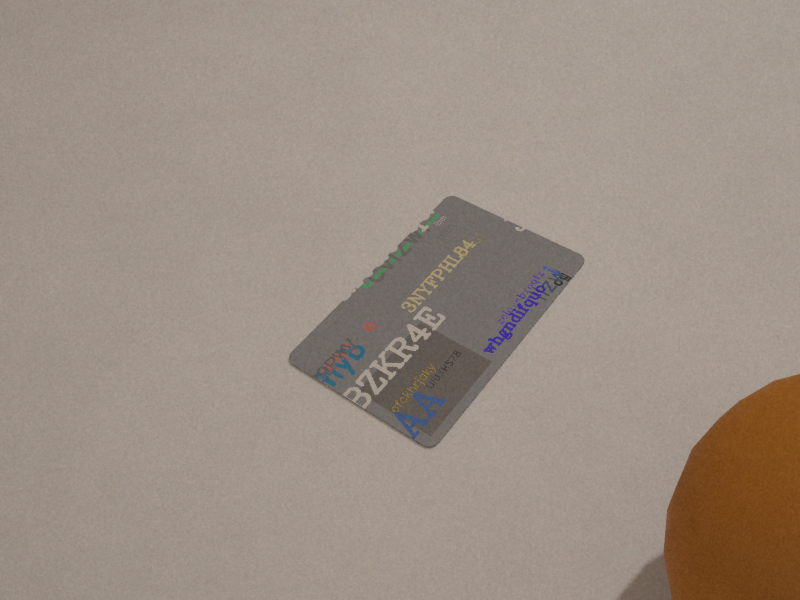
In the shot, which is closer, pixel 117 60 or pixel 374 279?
pixel 374 279

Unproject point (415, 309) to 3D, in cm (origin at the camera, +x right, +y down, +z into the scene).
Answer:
(0.5, 0.3, 26.8)

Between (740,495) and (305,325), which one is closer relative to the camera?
(740,495)

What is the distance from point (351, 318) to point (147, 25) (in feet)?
0.64

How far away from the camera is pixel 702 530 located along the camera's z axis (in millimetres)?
163

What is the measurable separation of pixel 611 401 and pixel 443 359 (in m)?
0.05

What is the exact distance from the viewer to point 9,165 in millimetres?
324

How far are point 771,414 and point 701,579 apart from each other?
34 millimetres

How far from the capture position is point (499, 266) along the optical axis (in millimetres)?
278

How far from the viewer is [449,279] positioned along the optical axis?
275 millimetres

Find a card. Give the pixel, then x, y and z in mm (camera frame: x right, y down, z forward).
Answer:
(437,318), at (11, 6, 265)

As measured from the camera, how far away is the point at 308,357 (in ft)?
0.85

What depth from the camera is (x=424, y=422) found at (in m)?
0.24

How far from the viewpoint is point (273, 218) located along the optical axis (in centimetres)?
29.8

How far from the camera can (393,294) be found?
272 millimetres

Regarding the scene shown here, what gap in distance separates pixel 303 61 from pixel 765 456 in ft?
0.85

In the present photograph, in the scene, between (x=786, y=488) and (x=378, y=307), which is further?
(x=378, y=307)

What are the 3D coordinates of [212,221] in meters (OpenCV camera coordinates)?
(-0.065, -0.027, 0.299)
